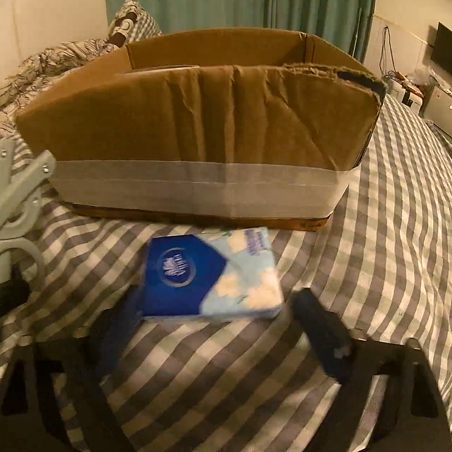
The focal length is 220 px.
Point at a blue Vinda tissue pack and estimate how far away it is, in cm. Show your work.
Position in the image: (219, 275)
Edges: (143, 278), (276, 272)
Span in pixels = √((276 - 143)² + (278 - 272)²) = 133 px
Actual span ≈ 6.9 cm
Distance from the camera = focal length · actual span / span in pixels = 220 · 6.9 / 133 = 11.4 cm
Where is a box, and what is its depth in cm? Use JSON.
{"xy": [237, 126], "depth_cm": 8.2}
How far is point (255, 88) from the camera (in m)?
0.067
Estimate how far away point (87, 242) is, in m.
0.147
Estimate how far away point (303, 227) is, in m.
0.139
